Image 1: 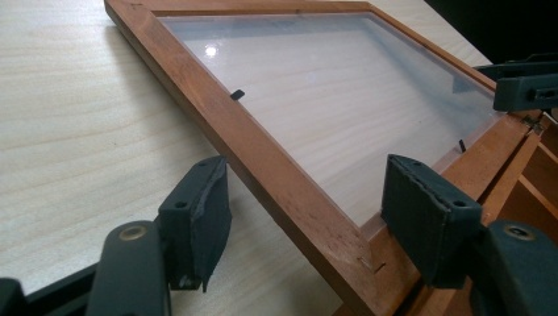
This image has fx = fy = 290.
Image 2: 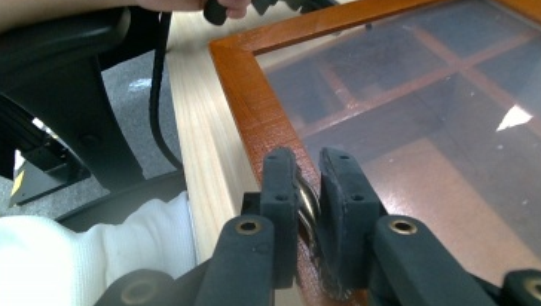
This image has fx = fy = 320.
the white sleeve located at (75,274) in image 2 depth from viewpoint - 27 cm
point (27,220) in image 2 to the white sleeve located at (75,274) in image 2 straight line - 8 cm
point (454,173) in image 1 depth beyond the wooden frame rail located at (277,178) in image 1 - 4 cm
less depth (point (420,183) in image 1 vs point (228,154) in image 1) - point (420,183) in image 1
